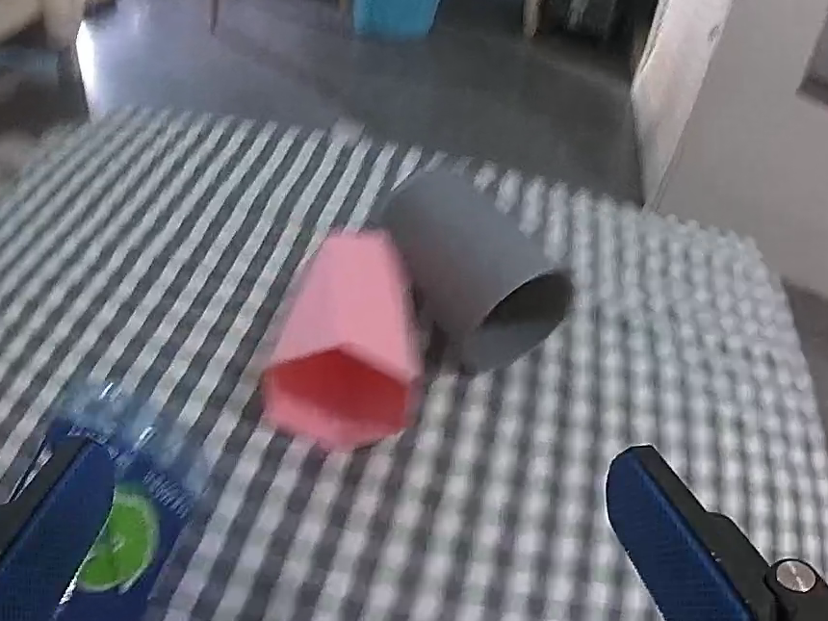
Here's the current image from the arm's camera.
- The arm must reach the pink hexagonal cup at (344, 367), starting from the grey cup at (488, 284); which direction across the image is that, right or left?
= left
- Which piece, left or right, would the pink hexagonal cup at (344, 367) land in if the picture were sliced top to bottom at a point between the grey cup at (488, 284) and the pink hexagonal cup at (344, 367)?
= left
